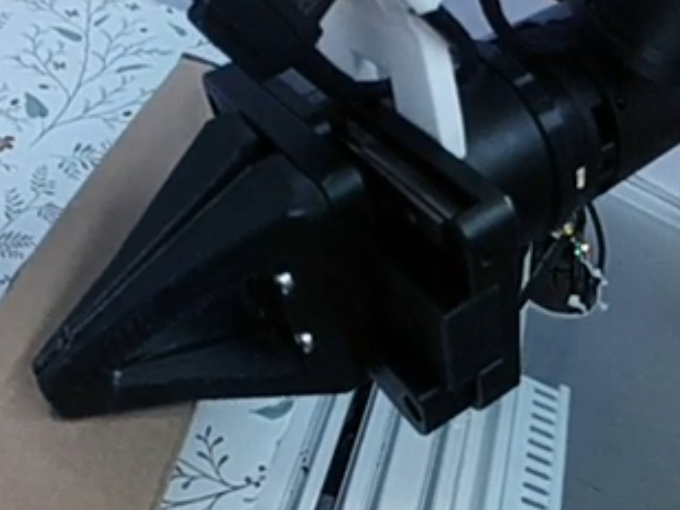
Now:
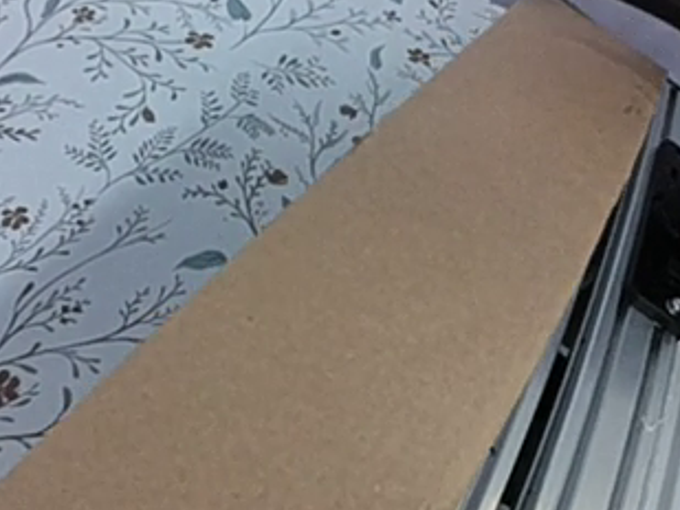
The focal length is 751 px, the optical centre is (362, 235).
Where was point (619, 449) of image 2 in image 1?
[425, 449]
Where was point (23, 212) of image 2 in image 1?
out of view
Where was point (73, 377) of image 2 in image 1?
out of view
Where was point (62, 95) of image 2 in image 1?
out of view
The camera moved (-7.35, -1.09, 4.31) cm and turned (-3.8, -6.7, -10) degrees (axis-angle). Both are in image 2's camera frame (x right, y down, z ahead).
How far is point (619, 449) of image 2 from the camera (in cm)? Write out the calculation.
In image 1: (425, 449)
Lens distortion: too large to triangulate
Depth by eye: about 38.2 cm
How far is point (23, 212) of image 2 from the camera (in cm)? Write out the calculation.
In image 1: out of view, so can't triangulate
Depth by eye: about 33.4 cm
